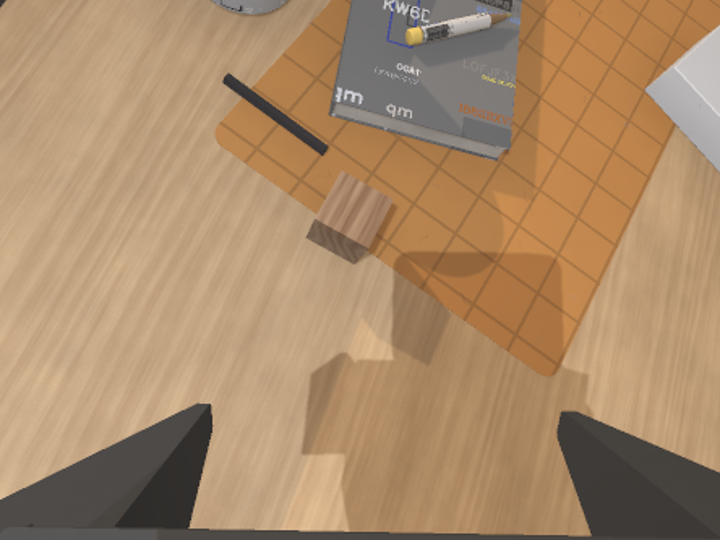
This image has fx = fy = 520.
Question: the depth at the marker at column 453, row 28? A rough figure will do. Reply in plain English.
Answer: The camera depth at the marker at column 453, row 28 is 0.37 m.

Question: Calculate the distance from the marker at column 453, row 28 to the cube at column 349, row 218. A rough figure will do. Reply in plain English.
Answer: The actual distance between the marker at column 453, row 28 and the cube at column 349, row 218 is close to 0.17 m.

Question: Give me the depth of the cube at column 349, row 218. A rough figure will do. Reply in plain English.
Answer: The distance between the lens and the cube at column 349, row 218 is 0.31 m.

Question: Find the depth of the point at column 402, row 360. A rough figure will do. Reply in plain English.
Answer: The depth of the point at column 402, row 360 is 0.33 m.

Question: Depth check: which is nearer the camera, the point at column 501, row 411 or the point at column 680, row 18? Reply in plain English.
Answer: Depth-wise, of the point at column 501, row 411 and the point at column 680, row 18, the nearer is the point at column 501, row 411.

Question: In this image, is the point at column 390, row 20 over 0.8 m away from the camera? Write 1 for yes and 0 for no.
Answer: 0

